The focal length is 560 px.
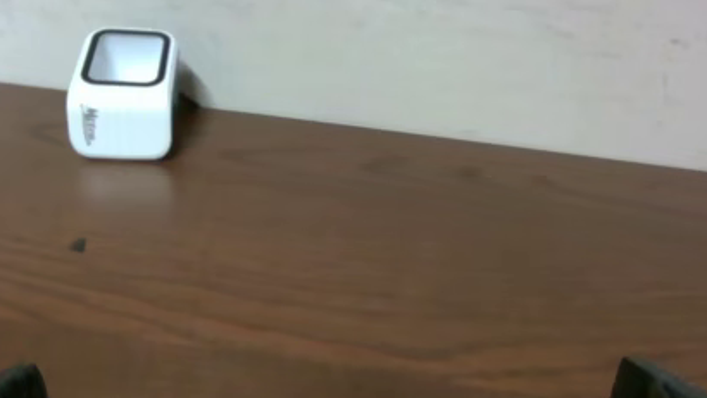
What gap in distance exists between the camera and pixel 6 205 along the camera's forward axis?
40.9cm

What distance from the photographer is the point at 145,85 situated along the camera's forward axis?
0.465m

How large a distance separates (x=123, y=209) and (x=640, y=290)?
1.267ft

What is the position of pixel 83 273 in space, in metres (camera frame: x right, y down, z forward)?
(-0.177, 0.049, 0.355)

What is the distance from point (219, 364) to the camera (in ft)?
0.998

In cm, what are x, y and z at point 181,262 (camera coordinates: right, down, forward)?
(-11.7, 4.4, 37.5)

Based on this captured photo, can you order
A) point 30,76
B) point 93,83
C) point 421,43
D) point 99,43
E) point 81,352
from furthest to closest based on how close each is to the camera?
point 30,76 > point 421,43 > point 99,43 > point 93,83 > point 81,352

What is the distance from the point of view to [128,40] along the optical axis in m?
0.503

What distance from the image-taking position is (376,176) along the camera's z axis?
0.508 meters

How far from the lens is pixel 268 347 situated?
1.049ft

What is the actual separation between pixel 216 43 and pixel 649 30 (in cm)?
41.0

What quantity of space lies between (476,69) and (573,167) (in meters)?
0.138

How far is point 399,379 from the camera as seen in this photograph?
0.311 metres

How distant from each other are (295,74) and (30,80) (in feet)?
0.979

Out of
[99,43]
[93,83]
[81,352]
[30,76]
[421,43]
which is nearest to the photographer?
[81,352]

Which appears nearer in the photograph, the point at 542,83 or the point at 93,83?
the point at 93,83

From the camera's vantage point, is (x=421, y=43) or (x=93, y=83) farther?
(x=421, y=43)

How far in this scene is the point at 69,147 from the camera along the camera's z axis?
49.6 centimetres

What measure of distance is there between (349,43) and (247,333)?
32.9 centimetres

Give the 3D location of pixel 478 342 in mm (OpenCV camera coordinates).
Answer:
(76, 87, 344)

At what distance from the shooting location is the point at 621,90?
0.554 meters

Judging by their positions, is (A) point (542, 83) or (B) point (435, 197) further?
(A) point (542, 83)

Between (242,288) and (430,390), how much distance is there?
0.440 feet
